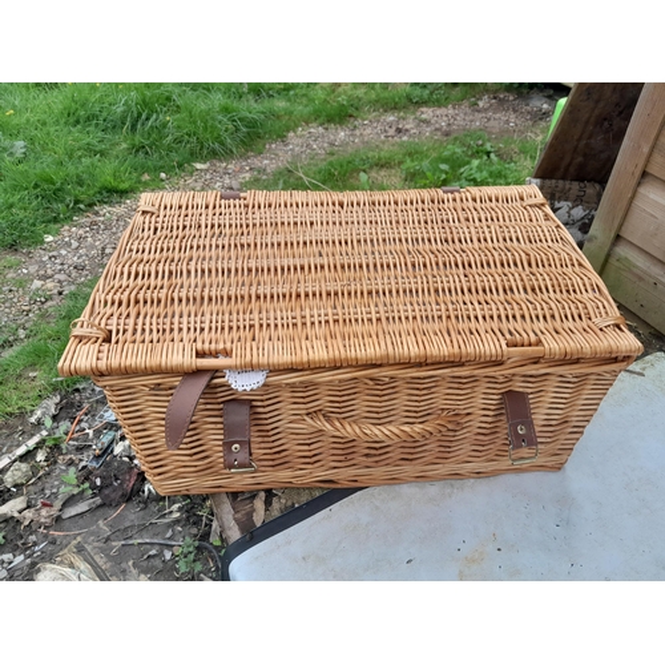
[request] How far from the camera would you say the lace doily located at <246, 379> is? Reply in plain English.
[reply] 28.3in.
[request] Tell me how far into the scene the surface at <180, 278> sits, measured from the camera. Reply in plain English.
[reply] It's 30.9in away.
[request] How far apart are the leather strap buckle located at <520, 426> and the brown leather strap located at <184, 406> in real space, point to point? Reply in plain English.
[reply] I get 13.1in.
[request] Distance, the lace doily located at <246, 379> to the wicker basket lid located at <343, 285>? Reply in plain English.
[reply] 5.6in or so.
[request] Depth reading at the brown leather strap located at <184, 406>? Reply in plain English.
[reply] Roughly 27.9in.
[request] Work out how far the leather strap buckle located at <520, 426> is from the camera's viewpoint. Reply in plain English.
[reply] The camera is 30.8in from the leather strap buckle located at <520, 426>.
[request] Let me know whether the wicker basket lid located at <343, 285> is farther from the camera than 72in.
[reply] No.
